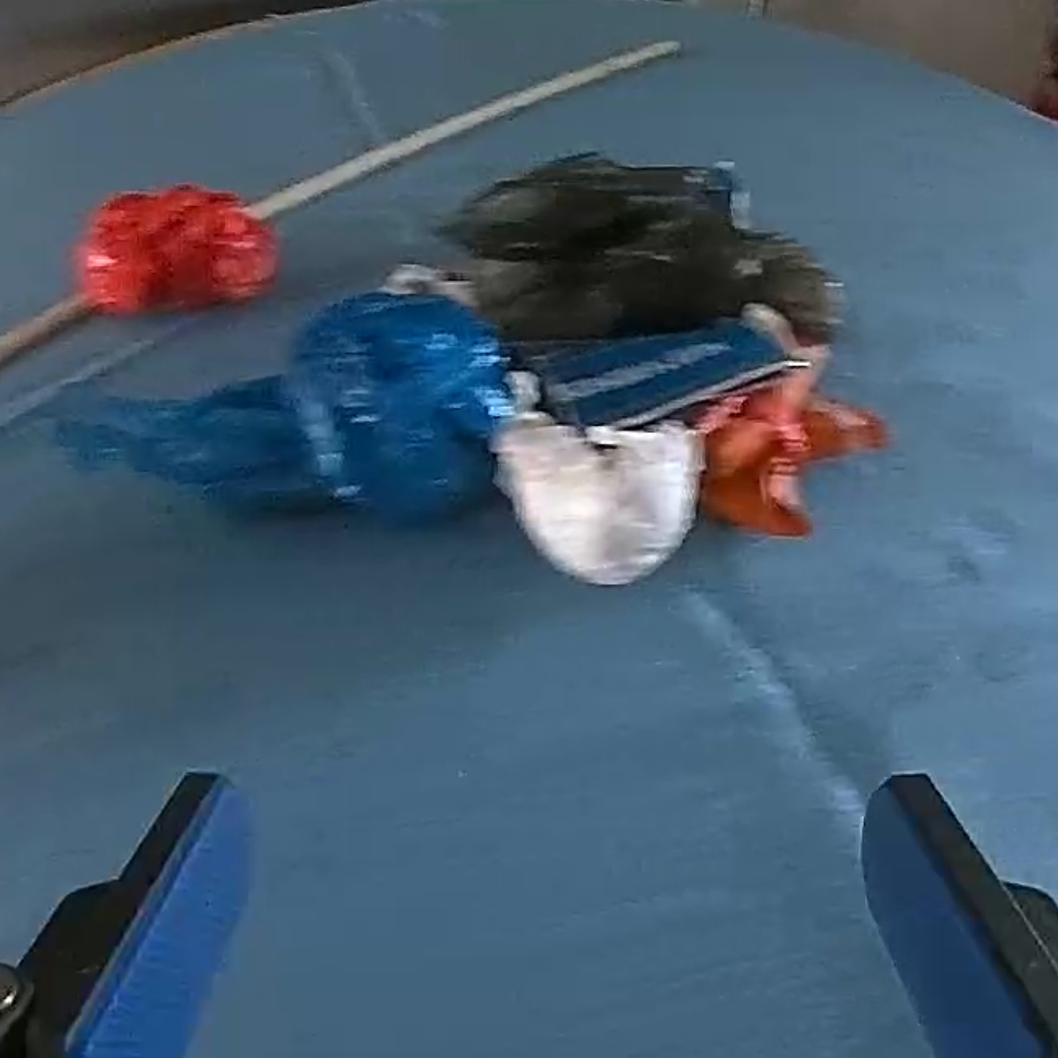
**Suppose someone rolled the orange wrapper at x=782, y=461 directly at the white wad. Would it head toward the right or left of the photo?**
left

**Once the image is turned upside down by a half-turn rotation, is the orange wrapper at x=782, y=461 on the right or left of the white wad?**
left

